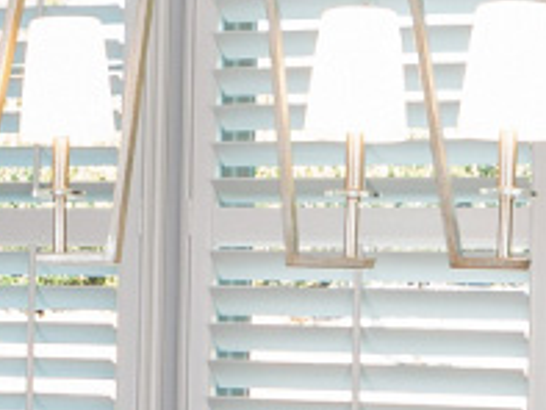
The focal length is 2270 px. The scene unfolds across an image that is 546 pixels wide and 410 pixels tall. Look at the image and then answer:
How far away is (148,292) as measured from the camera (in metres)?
4.21

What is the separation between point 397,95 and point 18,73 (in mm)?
2139

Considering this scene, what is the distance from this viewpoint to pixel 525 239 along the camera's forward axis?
13.0 feet

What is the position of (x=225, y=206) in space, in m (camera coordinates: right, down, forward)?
(-0.09, 0.00, 4.14)

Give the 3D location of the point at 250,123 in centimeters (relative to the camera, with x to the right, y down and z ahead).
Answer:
(-4, -15, 412)

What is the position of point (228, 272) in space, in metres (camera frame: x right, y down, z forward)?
(-0.08, 0.12, 4.14)

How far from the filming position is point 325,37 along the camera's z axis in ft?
7.53

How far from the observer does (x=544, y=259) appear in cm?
390

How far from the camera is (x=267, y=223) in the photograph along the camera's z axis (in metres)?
4.09

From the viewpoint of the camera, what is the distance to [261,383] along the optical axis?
4092 mm

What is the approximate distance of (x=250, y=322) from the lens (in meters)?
4.12

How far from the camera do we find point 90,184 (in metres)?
4.32

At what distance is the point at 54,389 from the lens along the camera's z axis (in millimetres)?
4274
